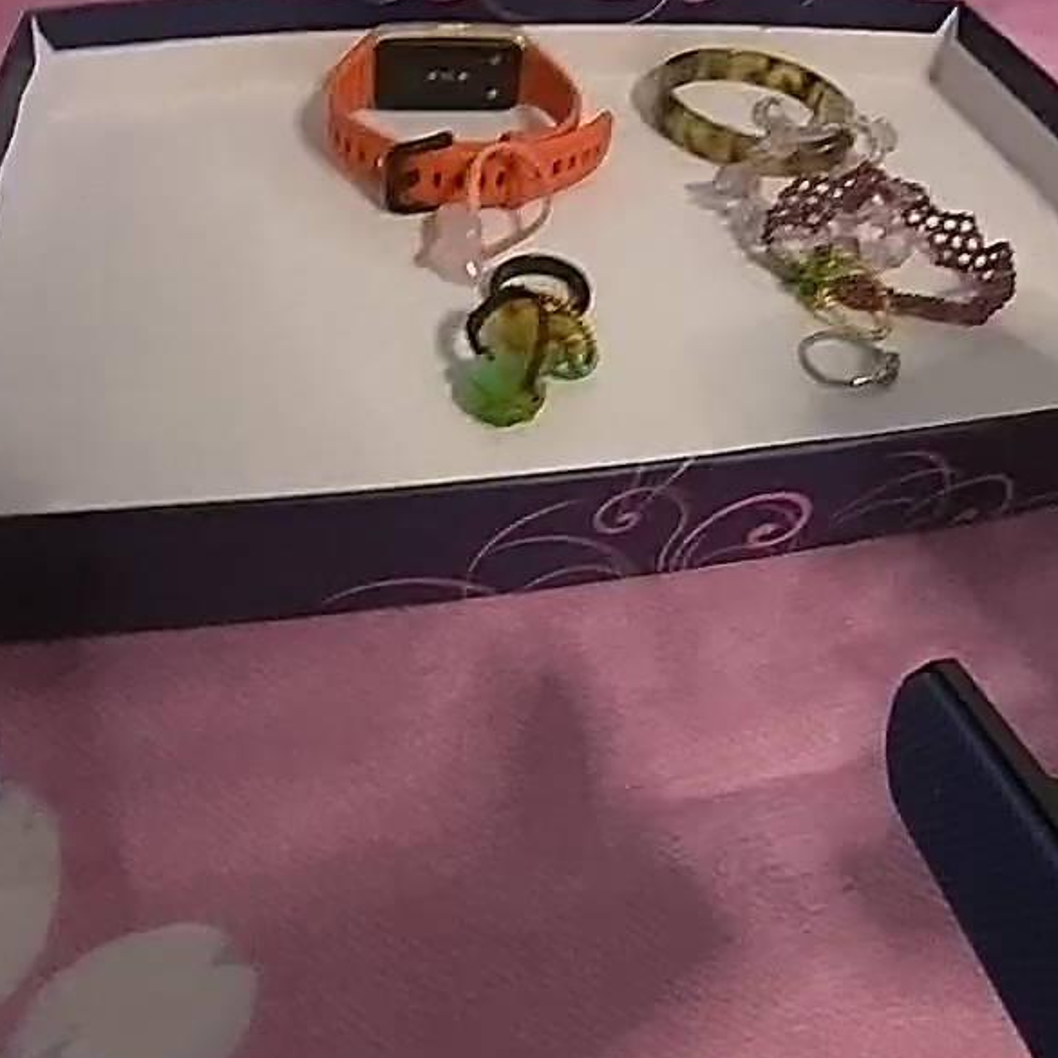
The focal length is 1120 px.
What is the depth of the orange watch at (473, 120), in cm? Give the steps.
Actual span ≈ 7.3 cm
Edge pixels: (326, 120), (612, 120)
Span in pixels = 612 − 326 = 286 px
Distance = focal length × actual span ÷ span in pixels = 1120 × 7.3 ÷ 286 = 28.6 cm
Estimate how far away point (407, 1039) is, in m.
0.13
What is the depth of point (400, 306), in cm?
24.8
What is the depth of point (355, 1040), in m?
0.13
